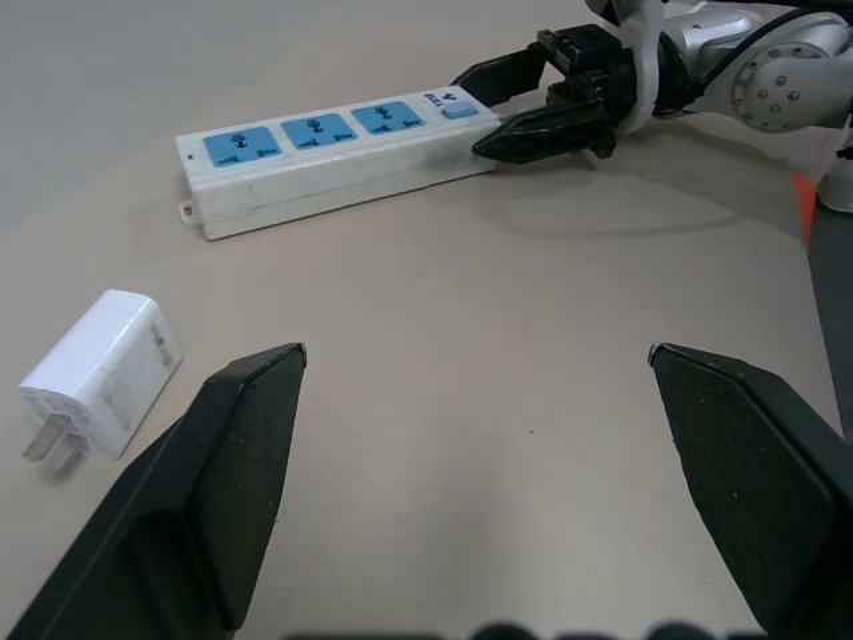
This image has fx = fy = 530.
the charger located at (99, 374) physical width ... 39 mm
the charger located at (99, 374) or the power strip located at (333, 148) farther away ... the power strip
